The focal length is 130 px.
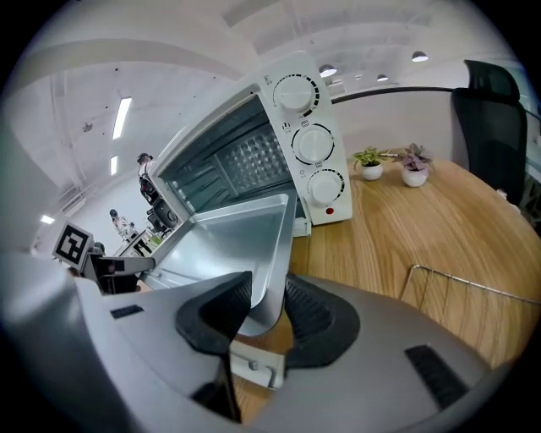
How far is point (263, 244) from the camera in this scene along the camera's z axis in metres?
0.166

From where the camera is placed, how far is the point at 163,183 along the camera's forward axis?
0.907 ft

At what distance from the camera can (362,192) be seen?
0.270 metres

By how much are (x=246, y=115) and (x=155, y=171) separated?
258 millimetres

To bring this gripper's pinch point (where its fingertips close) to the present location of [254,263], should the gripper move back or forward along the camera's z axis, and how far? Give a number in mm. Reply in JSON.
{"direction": "forward", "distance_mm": 44}

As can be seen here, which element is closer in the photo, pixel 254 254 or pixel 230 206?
pixel 254 254

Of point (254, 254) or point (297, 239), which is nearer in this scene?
point (254, 254)

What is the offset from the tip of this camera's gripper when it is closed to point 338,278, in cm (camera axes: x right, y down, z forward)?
(10.0, 3.9, 4.3)

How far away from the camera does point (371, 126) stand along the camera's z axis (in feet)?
1.202

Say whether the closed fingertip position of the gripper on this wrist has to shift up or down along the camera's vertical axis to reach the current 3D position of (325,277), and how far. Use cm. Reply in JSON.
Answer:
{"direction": "down", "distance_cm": 4.1}

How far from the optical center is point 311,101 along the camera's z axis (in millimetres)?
113

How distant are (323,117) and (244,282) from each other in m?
0.189

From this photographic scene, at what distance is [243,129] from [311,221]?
1.008ft

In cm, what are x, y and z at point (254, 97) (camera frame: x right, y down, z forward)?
(-2.0, -15.1, 13.7)

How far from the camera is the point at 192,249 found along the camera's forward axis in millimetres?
205

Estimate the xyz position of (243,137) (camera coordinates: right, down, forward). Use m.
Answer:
(-0.088, -0.249, 0.394)

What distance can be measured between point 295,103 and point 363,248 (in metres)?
0.216

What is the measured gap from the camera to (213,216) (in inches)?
10.73

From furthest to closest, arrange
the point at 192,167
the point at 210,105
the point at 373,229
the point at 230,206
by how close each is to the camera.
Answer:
the point at 192,167, the point at 230,206, the point at 373,229, the point at 210,105

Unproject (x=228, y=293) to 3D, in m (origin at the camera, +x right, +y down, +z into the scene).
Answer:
(-0.028, 0.055, 0.075)

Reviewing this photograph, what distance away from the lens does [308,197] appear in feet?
0.634

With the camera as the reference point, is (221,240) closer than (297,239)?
Yes

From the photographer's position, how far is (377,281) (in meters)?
0.120

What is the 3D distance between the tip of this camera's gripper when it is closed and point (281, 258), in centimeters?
2.6

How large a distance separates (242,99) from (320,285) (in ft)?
0.728

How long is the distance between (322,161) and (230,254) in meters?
0.179

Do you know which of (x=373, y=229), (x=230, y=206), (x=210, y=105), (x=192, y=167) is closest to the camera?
(x=210, y=105)
